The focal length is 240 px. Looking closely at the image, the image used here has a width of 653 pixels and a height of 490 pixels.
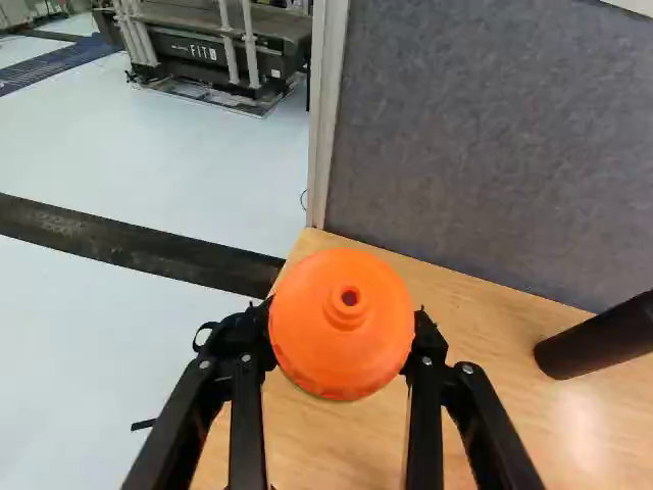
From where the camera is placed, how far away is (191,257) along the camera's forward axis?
4.296ft

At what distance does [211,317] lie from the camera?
1.137m

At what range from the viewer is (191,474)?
9.6 centimetres

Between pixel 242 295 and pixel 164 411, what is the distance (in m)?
1.203

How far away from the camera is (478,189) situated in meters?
0.441

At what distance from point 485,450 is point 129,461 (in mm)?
1238

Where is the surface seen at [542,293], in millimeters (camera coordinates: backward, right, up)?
(-581, 494, -91)

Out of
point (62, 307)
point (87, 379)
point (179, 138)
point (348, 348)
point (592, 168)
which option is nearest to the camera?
point (348, 348)

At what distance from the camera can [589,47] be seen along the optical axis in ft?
0.894

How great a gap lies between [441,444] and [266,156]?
2.132 m

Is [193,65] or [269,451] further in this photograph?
[193,65]

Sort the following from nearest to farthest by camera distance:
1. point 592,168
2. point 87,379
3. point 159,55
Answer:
point 592,168 < point 87,379 < point 159,55

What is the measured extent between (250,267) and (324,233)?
2.737 feet

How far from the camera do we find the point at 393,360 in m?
0.107

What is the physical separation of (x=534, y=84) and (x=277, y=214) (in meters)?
1.425

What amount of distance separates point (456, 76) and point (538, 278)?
47.5 centimetres

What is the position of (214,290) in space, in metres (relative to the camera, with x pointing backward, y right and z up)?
(-1.220, -0.611, -0.175)

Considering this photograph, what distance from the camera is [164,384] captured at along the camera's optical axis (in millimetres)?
964

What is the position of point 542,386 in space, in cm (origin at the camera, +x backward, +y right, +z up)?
(-43.7, 37.4, -23.8)

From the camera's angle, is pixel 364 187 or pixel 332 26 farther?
pixel 364 187

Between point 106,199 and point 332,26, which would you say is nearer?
point 332,26

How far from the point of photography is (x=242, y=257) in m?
1.343

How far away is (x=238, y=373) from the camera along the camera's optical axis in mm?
116
